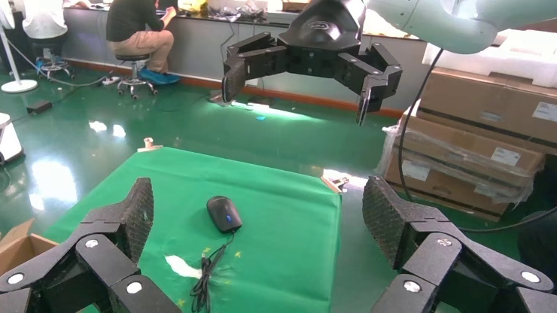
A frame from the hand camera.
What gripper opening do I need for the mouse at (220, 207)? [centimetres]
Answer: 5.7 cm
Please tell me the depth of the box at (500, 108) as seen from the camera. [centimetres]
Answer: 151.6 cm
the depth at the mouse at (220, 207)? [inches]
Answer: 28.4 in
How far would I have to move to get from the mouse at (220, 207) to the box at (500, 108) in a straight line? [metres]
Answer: 1.535 m
